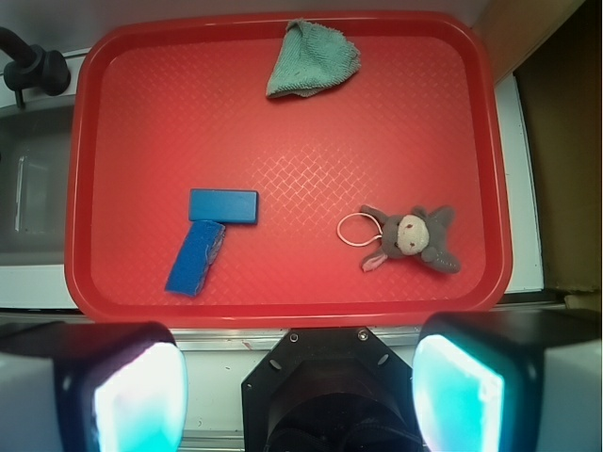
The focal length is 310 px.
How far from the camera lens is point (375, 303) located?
0.943 ft

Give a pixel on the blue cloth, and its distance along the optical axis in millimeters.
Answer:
[313, 59], 304 millimeters

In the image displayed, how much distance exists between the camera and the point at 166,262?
29.8cm

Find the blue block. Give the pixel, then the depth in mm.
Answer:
[224,206], 292 mm

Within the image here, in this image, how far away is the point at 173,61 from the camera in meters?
0.318

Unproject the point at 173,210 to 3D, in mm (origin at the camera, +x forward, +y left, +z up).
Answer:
(303, 110, 20)

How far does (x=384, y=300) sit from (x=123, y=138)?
305 millimetres

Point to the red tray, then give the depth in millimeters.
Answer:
[104,170], 309 millimeters

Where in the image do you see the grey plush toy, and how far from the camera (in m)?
(414, 237), 0.268 m

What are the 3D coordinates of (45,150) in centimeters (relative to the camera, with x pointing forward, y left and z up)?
(33.1, 27.2, 9.1)

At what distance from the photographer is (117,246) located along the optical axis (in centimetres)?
30.1

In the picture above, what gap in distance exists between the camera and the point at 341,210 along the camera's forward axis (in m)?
0.298

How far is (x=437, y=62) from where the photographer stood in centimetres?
31.1

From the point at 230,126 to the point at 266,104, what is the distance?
4.2 centimetres

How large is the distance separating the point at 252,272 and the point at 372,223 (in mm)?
122

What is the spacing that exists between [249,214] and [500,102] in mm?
293

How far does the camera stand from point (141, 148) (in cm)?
31.0

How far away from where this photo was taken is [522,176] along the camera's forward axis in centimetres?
30.9

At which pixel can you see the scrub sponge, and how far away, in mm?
(196, 257), 282 mm
